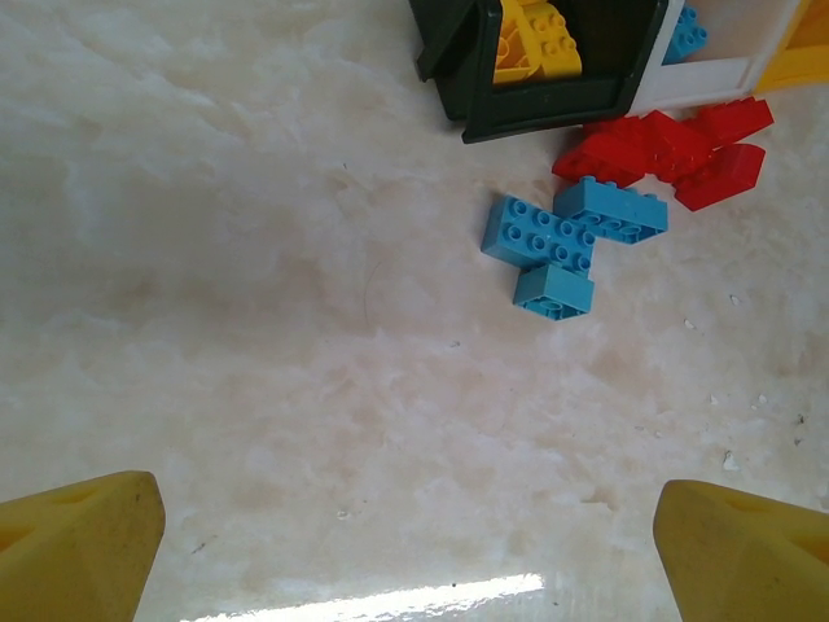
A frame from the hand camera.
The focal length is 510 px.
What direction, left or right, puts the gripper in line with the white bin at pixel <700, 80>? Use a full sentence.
To reach the white bin at pixel <700, 80>, the hand has to go right.
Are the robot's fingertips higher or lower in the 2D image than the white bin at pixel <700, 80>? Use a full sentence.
In the 2D image, the robot's fingertips appear lower than the white bin at pixel <700, 80>.
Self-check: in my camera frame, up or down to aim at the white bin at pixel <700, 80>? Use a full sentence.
The gripper, to aim squarely at the white bin at pixel <700, 80>, must move in the image up.
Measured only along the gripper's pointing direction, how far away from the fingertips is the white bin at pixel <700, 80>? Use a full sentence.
Counting only the direction the gripper points, the white bin at pixel <700, 80> is ahead of the jaw tips by 30.5 centimeters.
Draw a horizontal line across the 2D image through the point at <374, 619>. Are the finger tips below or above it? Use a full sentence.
In the 2D image, the finger tips are above the point at <374, 619>.
